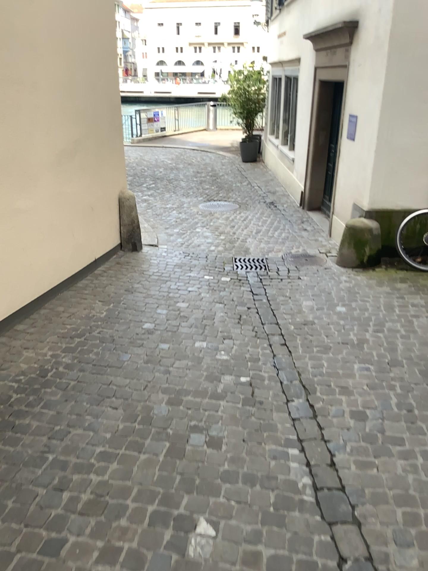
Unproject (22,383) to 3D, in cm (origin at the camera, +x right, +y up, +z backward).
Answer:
(-113, -62, -281)

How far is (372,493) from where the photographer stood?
6.78 ft

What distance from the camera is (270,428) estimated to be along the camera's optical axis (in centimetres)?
251

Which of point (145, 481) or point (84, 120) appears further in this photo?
point (84, 120)

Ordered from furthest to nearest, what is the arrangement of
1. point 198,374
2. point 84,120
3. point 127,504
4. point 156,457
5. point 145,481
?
point 84,120 → point 198,374 → point 156,457 → point 145,481 → point 127,504

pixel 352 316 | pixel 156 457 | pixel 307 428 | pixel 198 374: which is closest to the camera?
pixel 156 457

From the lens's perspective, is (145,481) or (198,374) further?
(198,374)

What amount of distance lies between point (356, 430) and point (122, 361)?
1511 millimetres

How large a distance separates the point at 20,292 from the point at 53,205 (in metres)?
0.80

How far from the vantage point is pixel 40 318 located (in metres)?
3.66

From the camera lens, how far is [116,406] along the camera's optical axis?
2.64 meters

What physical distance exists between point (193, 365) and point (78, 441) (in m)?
0.97

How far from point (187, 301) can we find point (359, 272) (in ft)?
6.43

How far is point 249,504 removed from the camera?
6.52 feet

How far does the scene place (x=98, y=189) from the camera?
4.79 meters

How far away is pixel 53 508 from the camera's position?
192 centimetres

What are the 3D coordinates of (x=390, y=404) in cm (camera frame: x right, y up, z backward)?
(101, -71, -269)

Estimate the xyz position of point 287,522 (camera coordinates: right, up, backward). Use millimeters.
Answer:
(298, -970, -1895)

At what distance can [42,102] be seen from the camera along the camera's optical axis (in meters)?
3.67

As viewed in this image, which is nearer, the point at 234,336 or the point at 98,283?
the point at 234,336

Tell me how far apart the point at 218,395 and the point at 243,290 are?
1.80m

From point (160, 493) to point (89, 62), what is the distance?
152 inches

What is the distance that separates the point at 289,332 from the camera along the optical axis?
3.64 m
